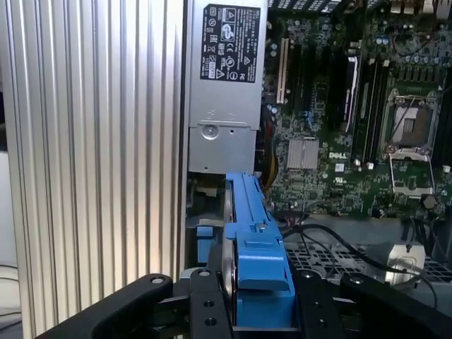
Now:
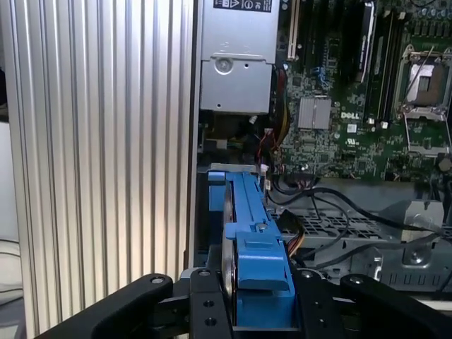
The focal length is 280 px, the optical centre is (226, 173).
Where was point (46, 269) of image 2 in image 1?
[44, 299]
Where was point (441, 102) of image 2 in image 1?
[425, 143]
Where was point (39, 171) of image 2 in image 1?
[37, 206]
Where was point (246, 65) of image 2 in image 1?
[232, 131]
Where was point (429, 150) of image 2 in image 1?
[412, 191]
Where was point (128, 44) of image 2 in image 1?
[122, 86]
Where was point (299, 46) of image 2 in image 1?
[288, 91]
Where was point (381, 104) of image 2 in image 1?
[367, 145]
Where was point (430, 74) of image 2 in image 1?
[414, 116]
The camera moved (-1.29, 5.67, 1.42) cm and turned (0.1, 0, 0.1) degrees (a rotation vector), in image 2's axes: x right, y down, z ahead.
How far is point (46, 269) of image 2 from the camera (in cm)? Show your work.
Match in image 1: (44, 299)
Lens distortion: small
Without the rotation = (44, 299) rotated by (-0.1, 0, -0.1) degrees = (44, 300)
Disparity in y = 300 - 269 = 31 px
Pixels from centre = 300 - 173 = 127 px
Depth = (focal length * move down - pixels from centre * move ahead) / disparity = (280 * 5.67 - 127 * 1.42) / 31 = (1587.6 - 180.34) / 31 = 1407.26 / 31 = 45.4 cm
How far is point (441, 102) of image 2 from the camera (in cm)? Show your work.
Match in image 1: (425, 143)
Lens distortion: small
Without the rotation = (425, 143) rotated by (-0.1, 0, -0.1) degrees = (425, 143)
Disparity in y = 143 - 102 = 41 px
Pixels from centre = 143 - 173 = -30 px
Depth = (focal length * move down - pixels from centre * move ahead) / disparity = (280 * 5.67 - (-30) * 1.42) / 41 = (1587.6 - (-42.6)) / 41 = 1630.2 / 41 = 39.8 cm
